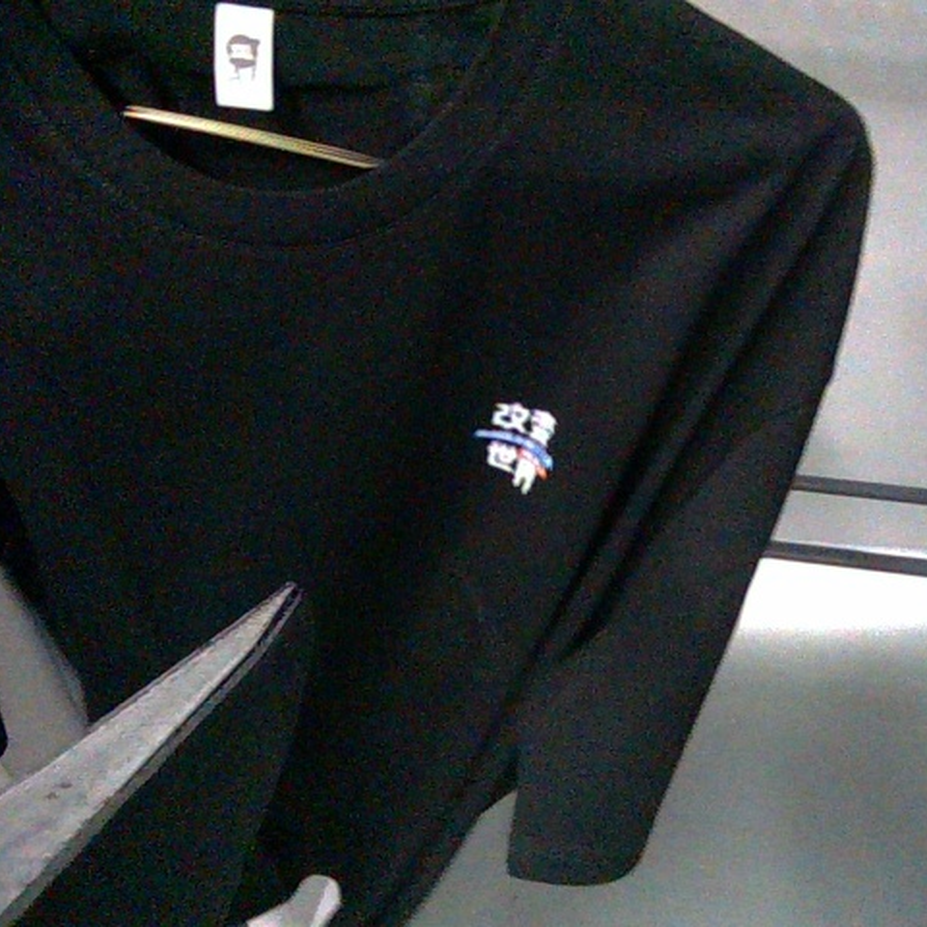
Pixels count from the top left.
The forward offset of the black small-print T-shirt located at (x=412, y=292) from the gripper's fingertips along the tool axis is 179 millimetres.
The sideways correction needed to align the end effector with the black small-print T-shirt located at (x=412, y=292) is 55 millimetres left.
